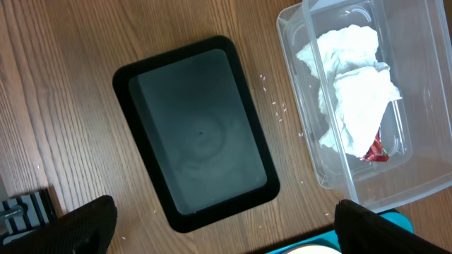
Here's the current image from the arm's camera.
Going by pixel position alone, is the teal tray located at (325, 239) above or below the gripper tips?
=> Below.
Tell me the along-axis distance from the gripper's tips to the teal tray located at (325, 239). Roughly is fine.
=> 0.22 metres.
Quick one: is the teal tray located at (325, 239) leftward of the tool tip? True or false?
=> False.
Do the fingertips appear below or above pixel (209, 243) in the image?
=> Above.
